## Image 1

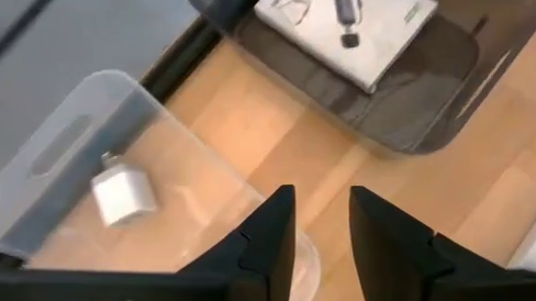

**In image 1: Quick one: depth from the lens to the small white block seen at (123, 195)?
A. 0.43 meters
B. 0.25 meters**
B. 0.25 meters

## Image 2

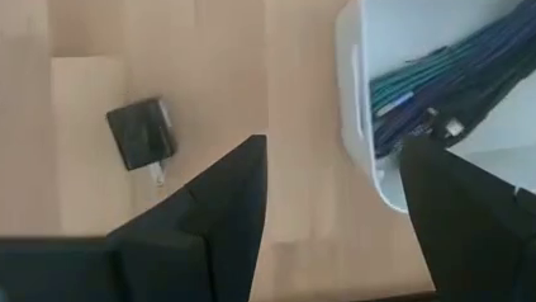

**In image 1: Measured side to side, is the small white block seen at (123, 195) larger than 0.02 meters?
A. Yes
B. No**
A. Yes

